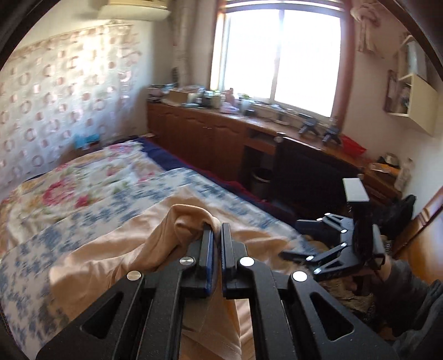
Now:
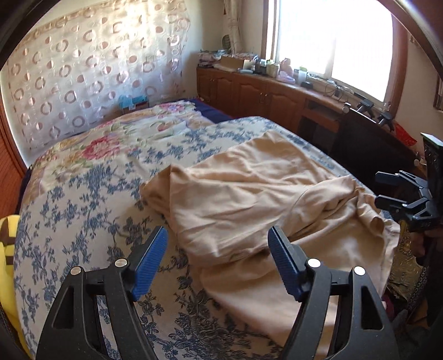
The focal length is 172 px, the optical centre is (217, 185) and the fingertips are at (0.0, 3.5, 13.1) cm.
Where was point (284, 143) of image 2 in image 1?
[191, 199]
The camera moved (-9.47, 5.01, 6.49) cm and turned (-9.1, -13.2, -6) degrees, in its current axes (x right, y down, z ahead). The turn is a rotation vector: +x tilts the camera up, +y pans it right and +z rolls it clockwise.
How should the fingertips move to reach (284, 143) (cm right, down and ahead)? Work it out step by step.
Same point in image 1: (191, 199)
Lens distortion: too large to triangulate
Depth ≈ 30.2 cm
Right of the camera ≈ 12.8 cm
Down from the camera ≈ -8.1 cm
From the fingertips = (right, down, depth) − fingertips = (12.8, -8.1, 30.2) − (0.0, 3.5, 13.1) = (12.8, -11.6, 17.1) cm
If I closed now, would that point be between the fingertips? no
